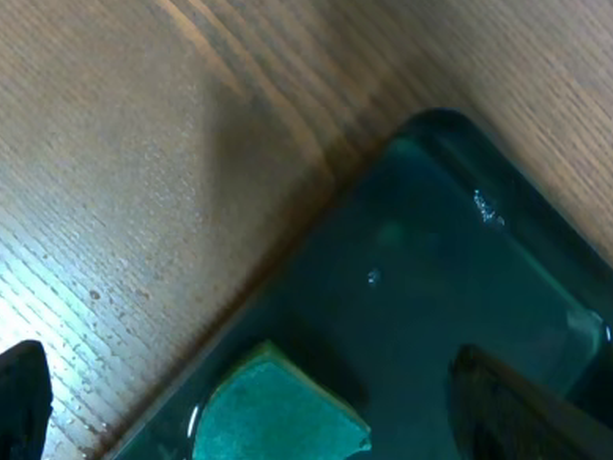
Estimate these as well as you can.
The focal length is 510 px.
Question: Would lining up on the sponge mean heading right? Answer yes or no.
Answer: Yes.

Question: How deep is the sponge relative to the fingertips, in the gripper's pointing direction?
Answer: 86 mm.

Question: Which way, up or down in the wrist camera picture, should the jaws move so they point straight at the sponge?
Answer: Down.

